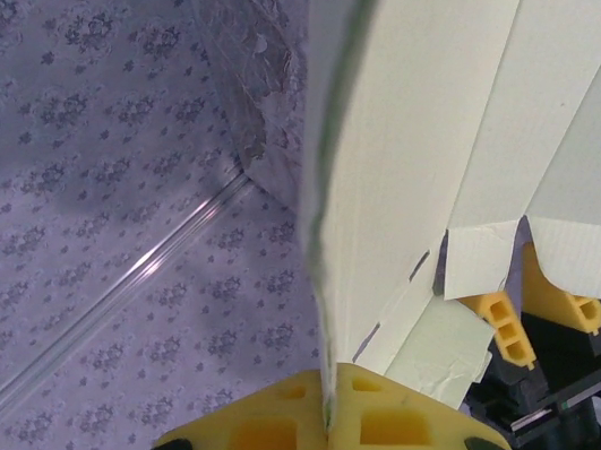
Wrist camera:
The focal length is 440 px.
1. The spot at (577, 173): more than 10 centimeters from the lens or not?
yes
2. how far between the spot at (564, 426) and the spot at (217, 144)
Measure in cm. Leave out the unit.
58.7
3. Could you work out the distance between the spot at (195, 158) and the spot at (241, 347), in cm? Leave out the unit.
29.7
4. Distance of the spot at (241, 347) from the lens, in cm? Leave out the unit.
67.9
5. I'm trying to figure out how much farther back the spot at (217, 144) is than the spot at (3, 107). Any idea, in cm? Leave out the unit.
28.1
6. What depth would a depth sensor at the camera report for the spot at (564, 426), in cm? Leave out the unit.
25.4
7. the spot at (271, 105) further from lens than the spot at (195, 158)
no
